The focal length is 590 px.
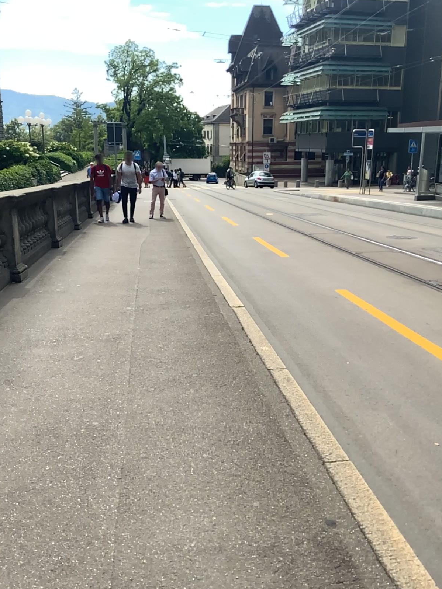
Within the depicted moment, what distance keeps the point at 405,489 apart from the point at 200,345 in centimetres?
229

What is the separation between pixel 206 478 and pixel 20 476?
871mm

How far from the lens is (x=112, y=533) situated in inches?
92.5

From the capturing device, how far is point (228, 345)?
488cm

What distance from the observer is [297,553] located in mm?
2246

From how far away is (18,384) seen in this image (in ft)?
13.0

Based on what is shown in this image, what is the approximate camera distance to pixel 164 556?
2.22 metres

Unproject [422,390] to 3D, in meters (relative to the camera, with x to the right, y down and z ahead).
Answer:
(1.45, 0.69, 4.23)

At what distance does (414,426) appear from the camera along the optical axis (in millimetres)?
3612

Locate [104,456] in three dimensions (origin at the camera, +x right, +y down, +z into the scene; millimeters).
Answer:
(-589, 819, 2968)

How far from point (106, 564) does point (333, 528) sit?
91 cm

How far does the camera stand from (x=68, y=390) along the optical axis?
3855 mm

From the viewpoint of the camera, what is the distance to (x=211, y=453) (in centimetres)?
302

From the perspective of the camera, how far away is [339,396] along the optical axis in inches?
161

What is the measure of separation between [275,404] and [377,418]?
2.17ft

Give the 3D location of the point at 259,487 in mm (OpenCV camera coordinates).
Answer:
(175, 888, 2712)
